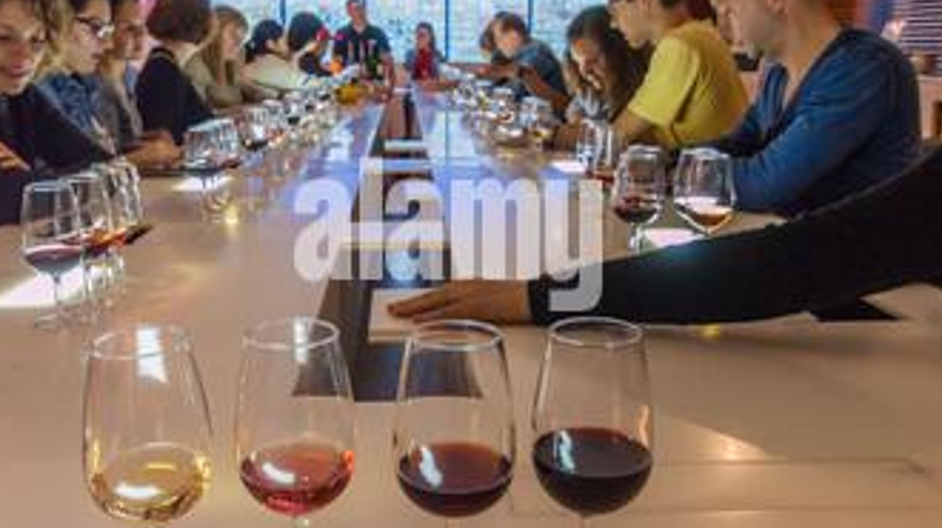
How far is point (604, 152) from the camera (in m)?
2.60
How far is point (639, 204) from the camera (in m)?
1.83
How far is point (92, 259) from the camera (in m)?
1.46
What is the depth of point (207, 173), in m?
2.40
